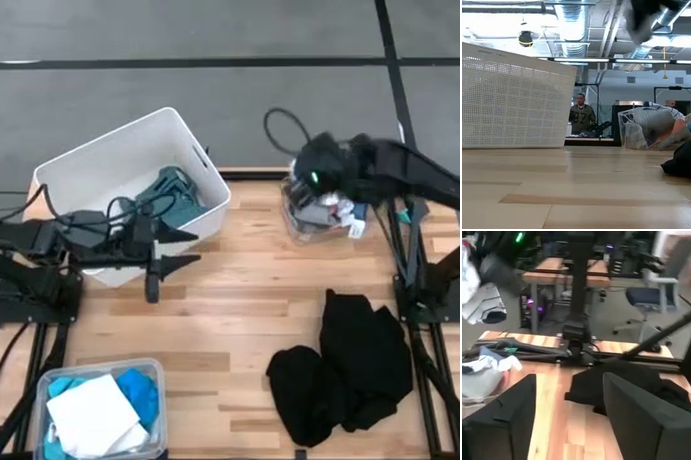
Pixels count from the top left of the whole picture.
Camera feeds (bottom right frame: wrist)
**Question:** What does the arm have to do, in the gripper's frame, to bring its fingertips to the sock located at column 464, row 284? Tell me briefly.
**Answer:** Move the gripper 0.138 m left, 0.040 m up and 0.209 m forward.

